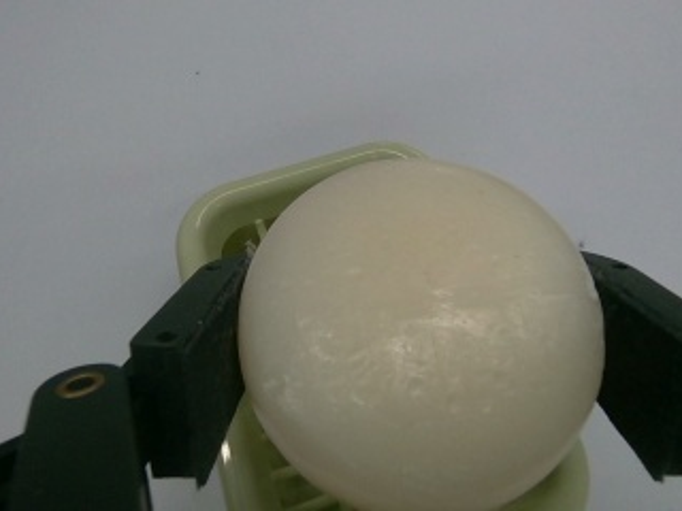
> please estimate depth for the surface at [440, 299]
Report lengths in cm. Leave out the unit.
7.1
> From the camera, how far is the surface at [314, 179], in cm? Leave out the unit.
15.0
> Calculate the distance from the surface at [190, 109] to the surface at [269, 222]. Report lengths in cm. Leave out the unit.
8.3
> Which one is closer to the lens, the surface at [195, 62] or the surface at [269, 222], in this image?
surface at [269, 222]
> camera to the surface at [216, 50] distance pls
Report lengths in cm. Leave out the unit.
22.0
> Need depth of the surface at [190, 109] from the camera. Report lengths in cm. Leave out the unit.
20.4
> Straight-line distance, the surface at [314, 179] to the surface at [216, 50], in cm? Leave out the unit.
11.2
> From the surface at [367, 375], how far is the surface at [195, 62], in cm? Leave out the unit.
19.6
